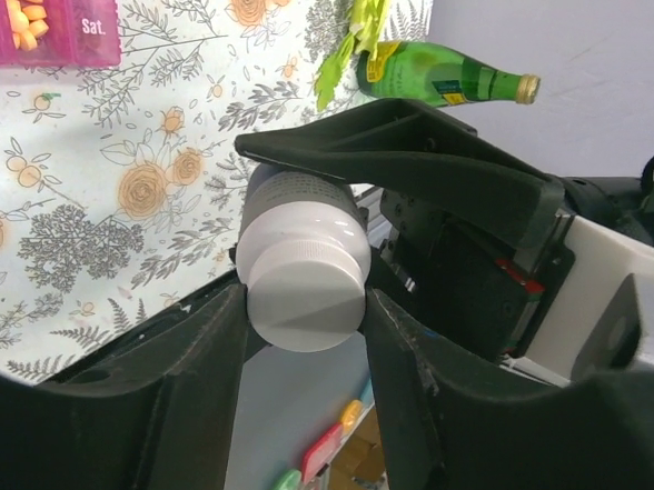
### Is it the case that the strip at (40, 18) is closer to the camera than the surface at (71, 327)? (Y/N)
Y

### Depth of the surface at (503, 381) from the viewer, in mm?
About 71 mm.

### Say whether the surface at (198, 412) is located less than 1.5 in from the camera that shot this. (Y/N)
N

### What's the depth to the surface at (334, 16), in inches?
Maybe 16.8 in.

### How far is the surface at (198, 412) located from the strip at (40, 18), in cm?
22.6 cm or so.

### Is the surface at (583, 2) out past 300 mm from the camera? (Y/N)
Y

